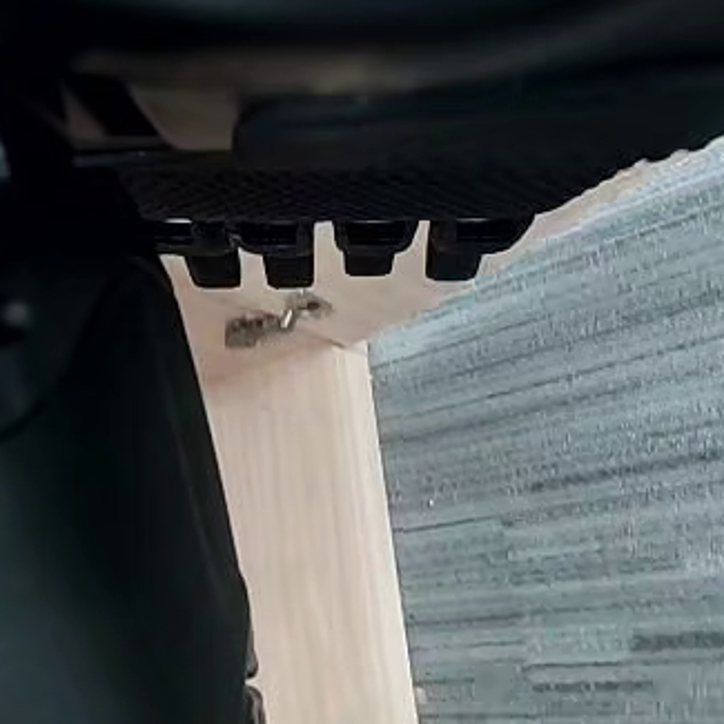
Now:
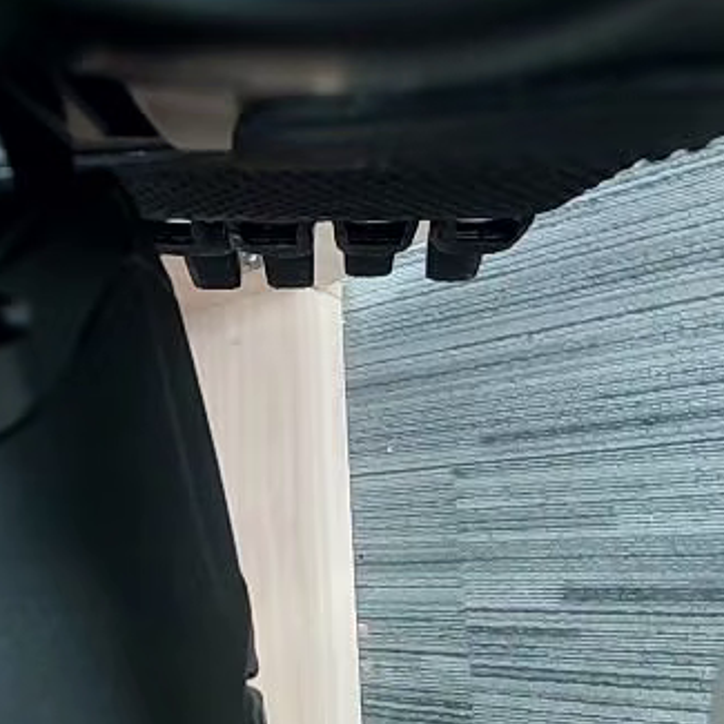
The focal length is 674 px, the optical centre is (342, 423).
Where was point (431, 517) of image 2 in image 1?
[482, 571]
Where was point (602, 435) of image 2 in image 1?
[657, 475]
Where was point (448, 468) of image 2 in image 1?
[496, 519]
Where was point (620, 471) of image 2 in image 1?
[680, 510]
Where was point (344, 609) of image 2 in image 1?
[400, 677]
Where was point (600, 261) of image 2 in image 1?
[633, 301]
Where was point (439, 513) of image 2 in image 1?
[491, 566]
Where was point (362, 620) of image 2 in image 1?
[418, 685]
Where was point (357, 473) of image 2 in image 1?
[399, 529]
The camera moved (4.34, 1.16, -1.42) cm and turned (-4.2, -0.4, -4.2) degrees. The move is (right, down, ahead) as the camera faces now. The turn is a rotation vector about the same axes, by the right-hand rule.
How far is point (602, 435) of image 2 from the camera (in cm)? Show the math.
Same point in image 1: (657, 475)
Lens distortion: small
Corrected for the turn = (657, 475) rotated by (4.2, 0.4, 4.2) degrees = (659, 449)
Shift in x = 659 − 602 = 57 px
Pixels from centre = 659 − 342 = 317 px
Depth = (focal length × move right − pixels from centre × move ahead) / shift = (674 × 4.34 − 317 × (-1.42)) / 57 = (2925.16 − (-450.14)) / 57 = 3375.3 / 57 = 59.2 cm
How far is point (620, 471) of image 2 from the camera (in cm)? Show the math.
Same point in image 1: (680, 510)
Lens distortion: small
Corrected for the turn = (680, 510) rotated by (4.2, 0.4, 4.2) degrees = (678, 485)
Shift in x = 678 − 620 = 58 px
Pixels from centre = 678 − 342 = 336 px
Depth = (focal length × move right − pixels from centre × move ahead) / shift = (674 × 4.34 − 336 × (-1.42)) / 58 = (2925.16 − (-477.12)) / 58 = 3402.28 / 58 = 58.7 cm
